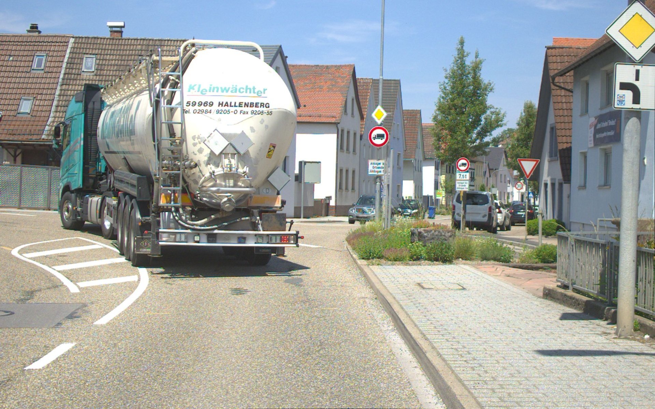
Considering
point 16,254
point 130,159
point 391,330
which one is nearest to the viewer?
point 391,330

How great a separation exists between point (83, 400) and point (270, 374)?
1.71 meters

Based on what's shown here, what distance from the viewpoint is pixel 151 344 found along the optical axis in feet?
37.1

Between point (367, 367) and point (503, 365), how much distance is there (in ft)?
4.15

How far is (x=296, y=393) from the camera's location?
8.64 meters

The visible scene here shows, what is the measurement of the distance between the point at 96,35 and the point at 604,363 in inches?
2000

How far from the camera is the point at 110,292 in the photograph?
652 inches

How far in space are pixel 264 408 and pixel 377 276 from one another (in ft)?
34.6

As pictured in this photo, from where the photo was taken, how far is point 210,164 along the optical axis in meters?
18.5

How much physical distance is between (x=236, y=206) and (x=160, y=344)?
731 cm

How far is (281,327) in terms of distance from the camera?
12662mm

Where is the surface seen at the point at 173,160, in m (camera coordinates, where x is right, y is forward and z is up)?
(-2.42, 18.64, 0.63)

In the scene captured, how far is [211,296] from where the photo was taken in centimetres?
1595

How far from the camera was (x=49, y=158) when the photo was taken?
53955 mm

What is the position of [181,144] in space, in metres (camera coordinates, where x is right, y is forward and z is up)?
(-2.28, 18.52, 0.89)

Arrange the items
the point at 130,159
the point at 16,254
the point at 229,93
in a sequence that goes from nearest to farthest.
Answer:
the point at 229,93
the point at 16,254
the point at 130,159

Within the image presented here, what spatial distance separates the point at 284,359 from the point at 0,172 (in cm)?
4037

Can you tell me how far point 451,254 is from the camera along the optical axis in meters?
20.9

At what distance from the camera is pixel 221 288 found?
56.2 feet

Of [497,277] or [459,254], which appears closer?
[497,277]

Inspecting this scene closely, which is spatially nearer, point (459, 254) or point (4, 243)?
point (459, 254)

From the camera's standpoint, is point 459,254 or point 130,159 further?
point 130,159

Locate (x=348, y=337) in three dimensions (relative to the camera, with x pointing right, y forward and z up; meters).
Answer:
(0.23, 11.87, -1.38)
